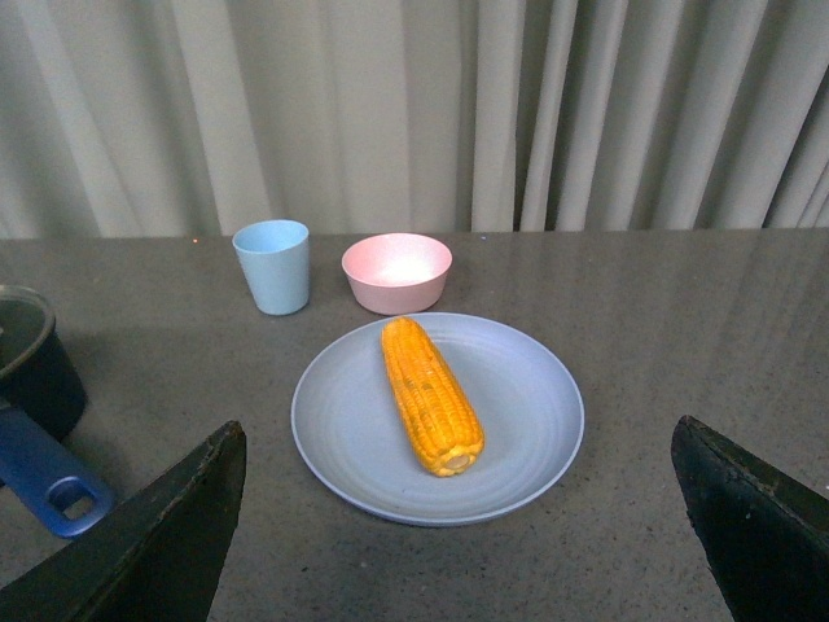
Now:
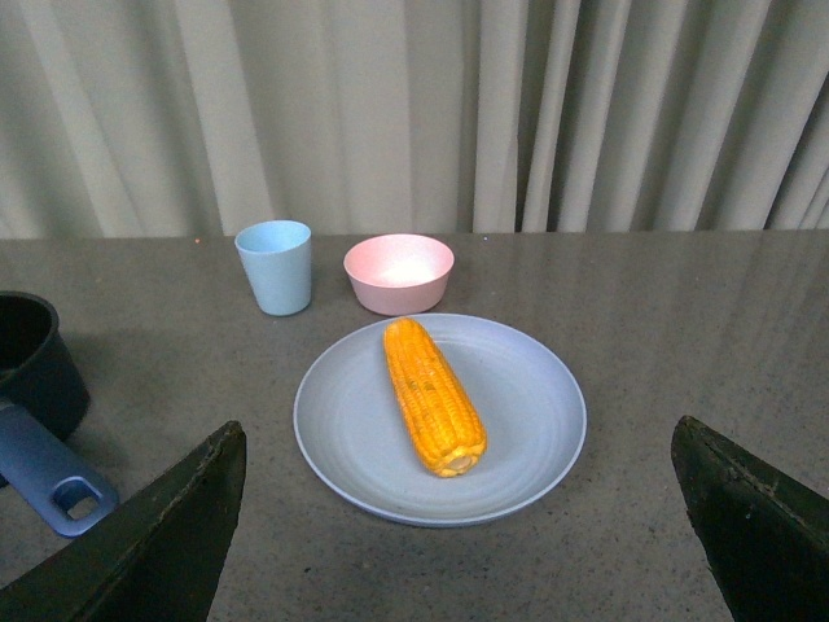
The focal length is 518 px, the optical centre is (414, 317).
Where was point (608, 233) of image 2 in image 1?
[606, 232]
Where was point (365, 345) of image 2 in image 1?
[363, 344]
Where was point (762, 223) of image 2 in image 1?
[760, 221]
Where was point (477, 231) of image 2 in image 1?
[475, 230]
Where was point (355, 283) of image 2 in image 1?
[353, 282]
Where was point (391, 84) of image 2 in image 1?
[389, 84]
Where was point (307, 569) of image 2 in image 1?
[305, 568]
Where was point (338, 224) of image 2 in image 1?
[336, 224]
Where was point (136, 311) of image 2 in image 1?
[134, 311]
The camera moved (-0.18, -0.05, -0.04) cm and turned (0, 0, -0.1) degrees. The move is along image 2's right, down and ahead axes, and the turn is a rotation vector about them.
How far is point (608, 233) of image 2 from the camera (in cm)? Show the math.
Same point in image 1: (606, 232)
Lens distortion: small
Without the rotation = (606, 232) rotated by (0, 0, 0.1) degrees = (606, 232)
Shift in x = 606 - 608 = -2 px, too small to triangulate
Depth ~ 72.0 cm
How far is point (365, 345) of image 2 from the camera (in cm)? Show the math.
Same point in image 1: (363, 344)
Lens distortion: small
Without the rotation = (363, 344) rotated by (0, 0, 0.1) degrees = (363, 344)
Shift in x = 363 - 365 = -2 px, too small to triangulate
Depth ~ 47.2 cm
